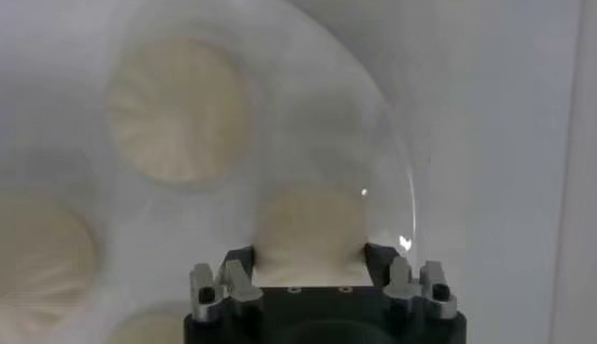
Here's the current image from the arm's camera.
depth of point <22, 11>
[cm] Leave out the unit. 17.5
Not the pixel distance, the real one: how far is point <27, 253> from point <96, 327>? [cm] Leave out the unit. 5.9
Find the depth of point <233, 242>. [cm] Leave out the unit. 23.4
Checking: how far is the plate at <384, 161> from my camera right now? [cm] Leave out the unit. 24.5
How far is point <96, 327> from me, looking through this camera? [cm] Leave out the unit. 21.3
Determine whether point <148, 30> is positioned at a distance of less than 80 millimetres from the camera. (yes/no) no
